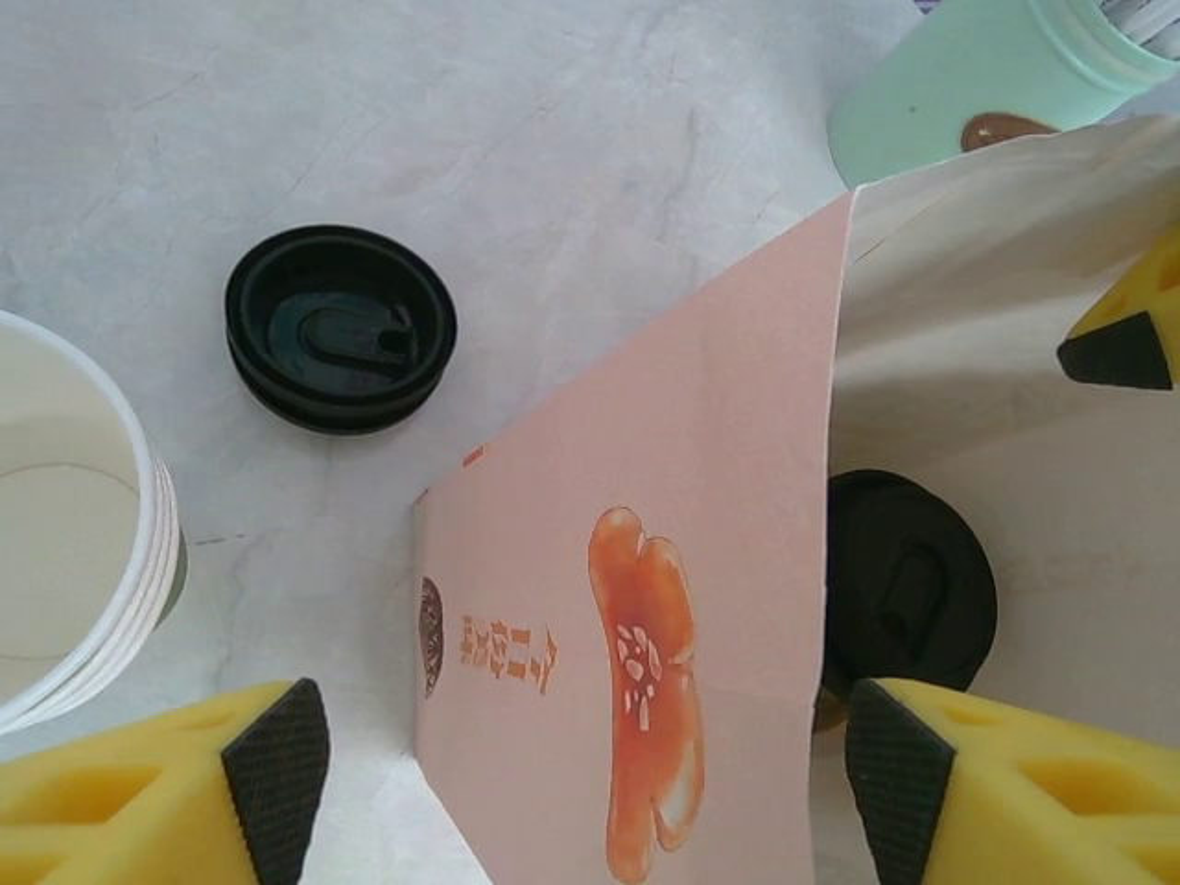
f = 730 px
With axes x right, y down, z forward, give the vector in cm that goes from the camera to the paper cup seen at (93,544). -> (-15.8, 3.2, 23.2)
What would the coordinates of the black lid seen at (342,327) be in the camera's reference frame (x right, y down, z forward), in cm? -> (-10.1, -5.0, 30.7)
